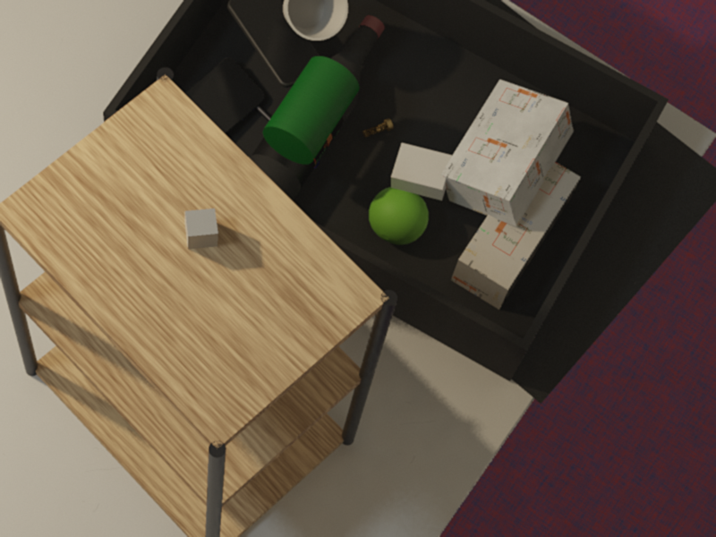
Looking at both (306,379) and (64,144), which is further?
(64,144)

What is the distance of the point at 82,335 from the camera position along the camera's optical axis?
192.5cm

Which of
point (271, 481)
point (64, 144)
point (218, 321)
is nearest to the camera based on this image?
point (218, 321)

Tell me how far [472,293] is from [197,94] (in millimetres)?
441

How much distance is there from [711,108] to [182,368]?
1877mm

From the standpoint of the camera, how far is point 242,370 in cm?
167.7

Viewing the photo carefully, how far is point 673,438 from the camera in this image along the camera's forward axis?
3053 mm

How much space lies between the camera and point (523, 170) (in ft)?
7.123

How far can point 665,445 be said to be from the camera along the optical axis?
3.048 meters

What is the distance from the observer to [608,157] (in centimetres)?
234.4

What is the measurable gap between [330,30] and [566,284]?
447 millimetres

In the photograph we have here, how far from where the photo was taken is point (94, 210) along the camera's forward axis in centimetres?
172.5

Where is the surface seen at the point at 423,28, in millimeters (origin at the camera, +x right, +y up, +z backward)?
(90, 328, -2393)

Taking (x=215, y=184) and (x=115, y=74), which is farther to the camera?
(x=115, y=74)

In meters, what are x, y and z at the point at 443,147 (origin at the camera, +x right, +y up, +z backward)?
(0.114, 0.161, -2.328)

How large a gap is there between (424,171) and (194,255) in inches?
21.70

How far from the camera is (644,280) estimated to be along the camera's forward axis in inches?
89.96
